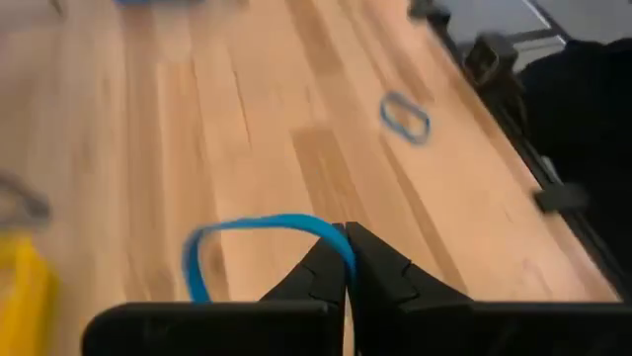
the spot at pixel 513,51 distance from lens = 34 cm
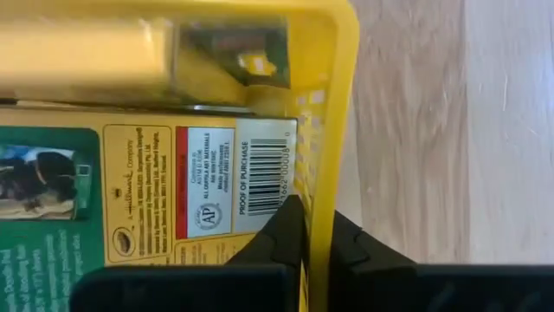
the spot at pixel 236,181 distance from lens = 10 cm
